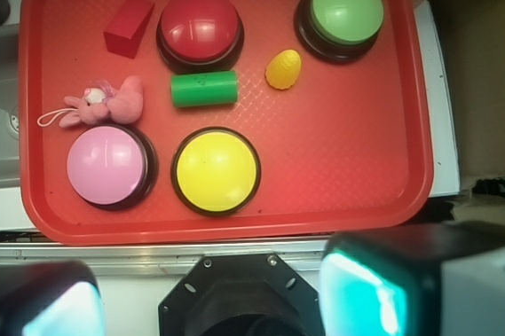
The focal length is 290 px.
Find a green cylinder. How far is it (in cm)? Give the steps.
Location: (203, 89)
Opposite edges: (170, 92), (238, 86)
Apparent size = √((238 − 170)² + (92 − 86)²) = 68 px
True size ≈ 6.1 cm
Depth = focal length × true size / apparent size = 290 × 6.1 / 68 = 26.0 cm
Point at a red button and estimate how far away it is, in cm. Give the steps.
Location: (200, 26)
Opposite edges: (158, 27), (240, 27)
Apparent size = 240 − 158 = 82 px
True size ≈ 7.6 cm
Depth = focal length × true size / apparent size = 290 × 7.6 / 82 = 26.9 cm
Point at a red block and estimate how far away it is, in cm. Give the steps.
Location: (129, 26)
Opposite edges: (112, 19), (144, 32)
Apparent size = √((144 − 112)² + (32 − 19)²) = 35 px
True size ≈ 3.1 cm
Depth = focal length × true size / apparent size = 290 × 3.1 / 35 = 25.7 cm
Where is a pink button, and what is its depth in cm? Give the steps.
Location: (107, 164)
Opposite edges: (78, 193), (132, 138)
Apparent size = √((132 − 78)² + (193 − 138)²) = 77 px
True size ≈ 6.7 cm
Depth = focal length × true size / apparent size = 290 × 6.7 / 77 = 25.2 cm
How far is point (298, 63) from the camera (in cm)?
25.9
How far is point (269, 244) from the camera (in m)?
0.28
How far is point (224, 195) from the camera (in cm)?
25.6
